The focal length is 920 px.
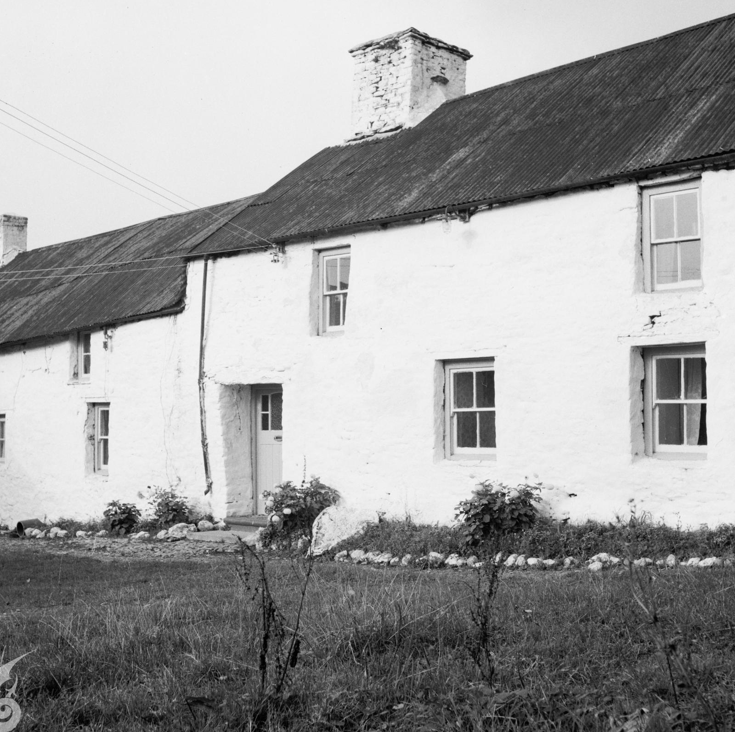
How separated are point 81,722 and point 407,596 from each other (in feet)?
9.56

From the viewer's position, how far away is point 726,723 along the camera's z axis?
398 centimetres

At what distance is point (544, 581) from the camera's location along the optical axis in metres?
8.68

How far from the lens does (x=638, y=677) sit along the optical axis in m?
4.72

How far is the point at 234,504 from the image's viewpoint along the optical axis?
52.0 feet

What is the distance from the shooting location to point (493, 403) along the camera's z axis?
12950 mm

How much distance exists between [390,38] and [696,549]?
38.7 feet

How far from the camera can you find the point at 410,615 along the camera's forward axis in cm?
599

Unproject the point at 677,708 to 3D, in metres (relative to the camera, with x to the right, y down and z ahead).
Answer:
(1.37, 1.52, 4.13)

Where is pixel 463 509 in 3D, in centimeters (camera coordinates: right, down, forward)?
(126, 189, 1218)

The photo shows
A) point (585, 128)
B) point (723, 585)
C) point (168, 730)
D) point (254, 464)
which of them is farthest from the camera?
point (254, 464)

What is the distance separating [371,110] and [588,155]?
6.98 meters

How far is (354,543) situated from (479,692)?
8289 millimetres

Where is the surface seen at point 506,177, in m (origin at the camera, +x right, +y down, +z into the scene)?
(1.91, -2.58, 12.75)

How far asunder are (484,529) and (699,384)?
10.3ft

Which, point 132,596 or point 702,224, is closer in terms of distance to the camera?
point 132,596

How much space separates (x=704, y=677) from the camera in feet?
15.0

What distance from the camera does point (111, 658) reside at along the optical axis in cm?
548

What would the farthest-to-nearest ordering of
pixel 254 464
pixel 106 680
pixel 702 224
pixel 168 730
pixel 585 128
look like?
pixel 254 464, pixel 585 128, pixel 702 224, pixel 106 680, pixel 168 730

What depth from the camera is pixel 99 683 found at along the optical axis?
5138mm

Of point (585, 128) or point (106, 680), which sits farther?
point (585, 128)

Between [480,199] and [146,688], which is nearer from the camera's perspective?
[146,688]

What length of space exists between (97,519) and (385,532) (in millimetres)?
7285
